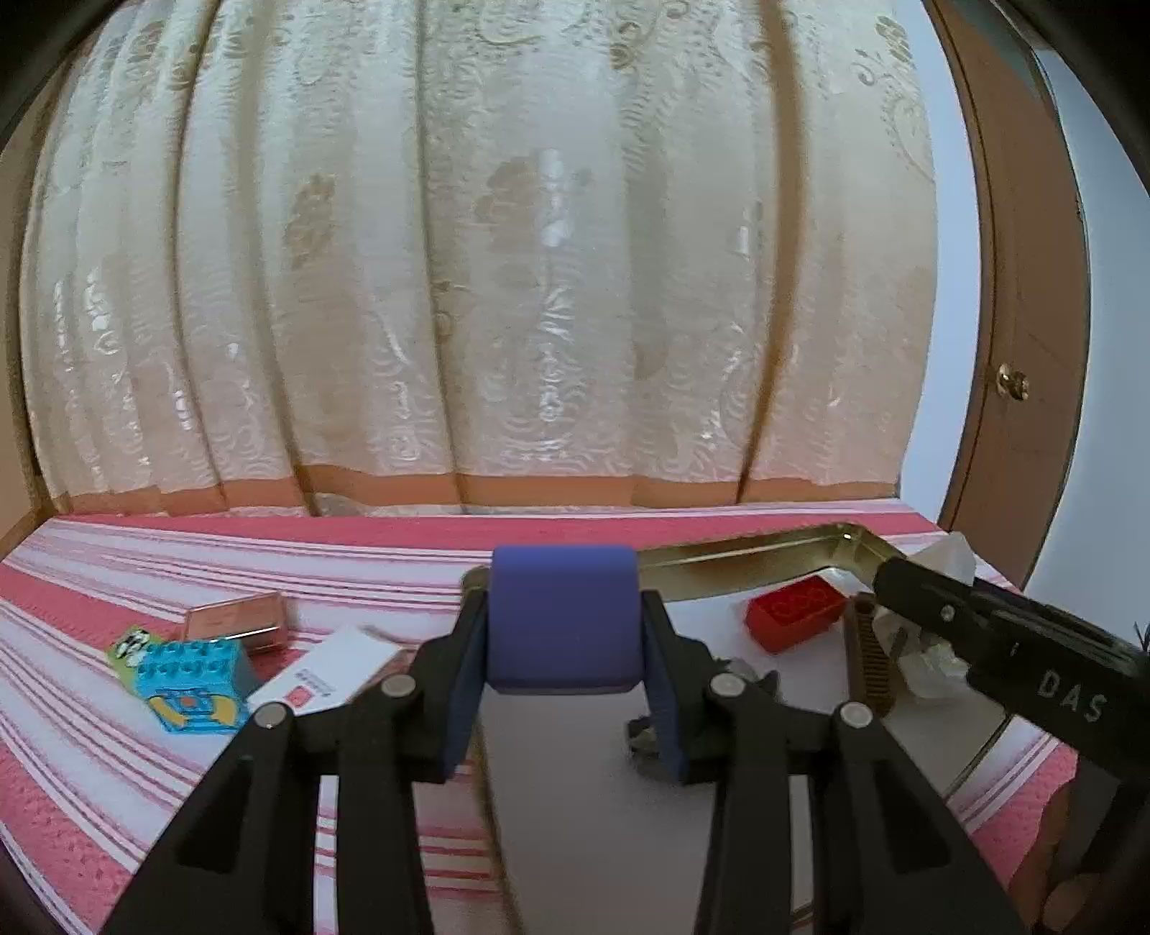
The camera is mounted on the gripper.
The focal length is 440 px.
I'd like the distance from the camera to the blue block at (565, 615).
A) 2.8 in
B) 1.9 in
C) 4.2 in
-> C
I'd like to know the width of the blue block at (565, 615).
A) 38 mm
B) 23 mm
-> A
